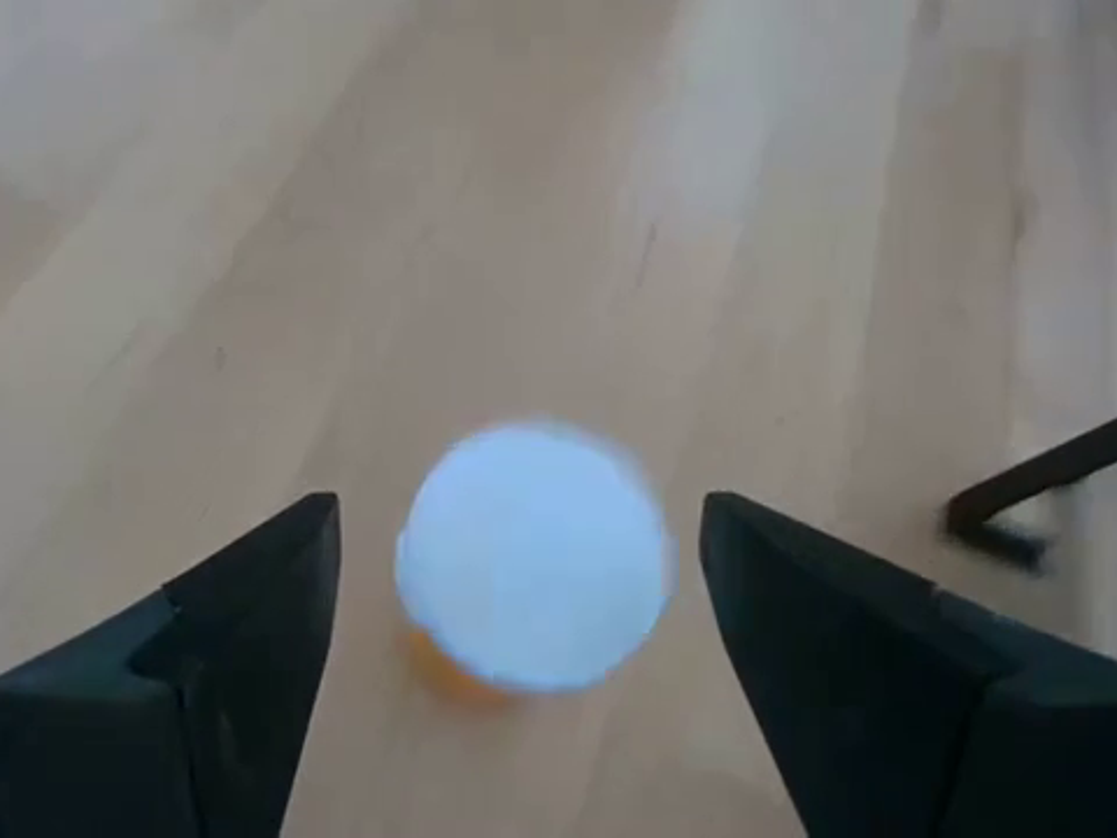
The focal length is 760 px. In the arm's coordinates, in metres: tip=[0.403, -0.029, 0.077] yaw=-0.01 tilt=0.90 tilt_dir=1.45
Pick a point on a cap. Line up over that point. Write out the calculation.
Cap: pixel (534, 552)
Going straight down, the gripper lands at: (506, 575)
Gap right in the image ≈ 0.004 m
Gap up in the image ≈ 0.004 m
Image right, in the arm's axes = (cos(yaw), sin(yaw)) = (cos(-0.01), sin(-0.01)) = (1.000, -0.010)
Image up, in the arm's axes = (-sin(yaw), cos(yaw)) = (0.010, 1.000)
Move = gap right × image right + gap up × image up = 0.004 × (1.000, -0.010) + 0.004 × (0.010, 1.000) = (0.004, 0.004) m
Target = tip + move = (0.403, -0.029) + (0.004, 0.004) = (0.407, -0.025) m
Distance to move = √(0.004² + 0.004²) = 0.006 m
Lined up before moving (within 0.02 m)? 0.006 < 0.02, so yes
